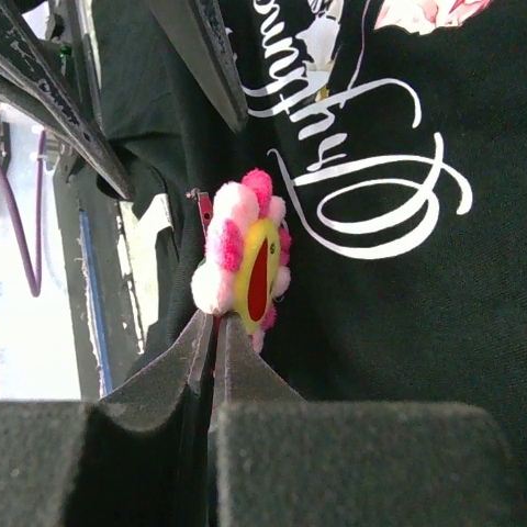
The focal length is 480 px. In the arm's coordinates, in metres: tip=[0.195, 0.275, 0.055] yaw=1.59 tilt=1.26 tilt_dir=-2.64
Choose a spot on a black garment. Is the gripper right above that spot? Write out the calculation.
Black garment: pixel (491, 293)
Spot straight below the gripper: (280, 321)
Gap right in the image ~ 0.064 m
Gap up in the image ~ 0.007 m
Image right, in the arm's axes = (cos(yaw), sin(yaw)) = (cos(1.59), sin(1.59)) = (-0.019, 1.000)
Image up, in the arm's axes = (-sin(yaw), cos(yaw)) = (-1.000, -0.019)
Move = gap right * image right + gap up * image up = 0.064 * (-0.019, 1.000) + 0.007 * (-1.000, -0.019) = (-0.008, 0.064) m
New position = tip + move = (0.195, 0.275) + (-0.008, 0.064) = (0.187, 0.339) m
Length of the move = sqrt((-0.008)**2 + 0.064**2) = 0.064 m
Lined up (within 0.02 m)? 0.064 >= 0.02, so no
